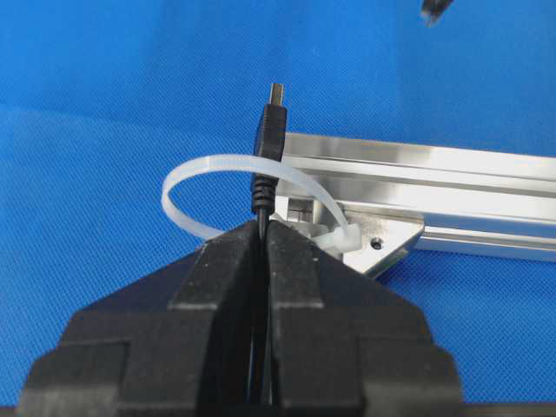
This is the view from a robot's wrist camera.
### Is the corner bracket at (382, 243) less than 430 millimeters from the camera?
[A] No
[B] Yes
B

### I'm trying to tell which is farther from the camera, the point at (310, 73) or the point at (142, 215).
[A] the point at (310, 73)
[B] the point at (142, 215)
A

### Identify whichever of the point at (170, 391) and the point at (455, 89) lies farther from the camera.
[A] the point at (170, 391)
[B] the point at (455, 89)
B

### Which is further off, the point at (291, 32) or the point at (156, 339)?
[A] the point at (291, 32)
[B] the point at (156, 339)
A

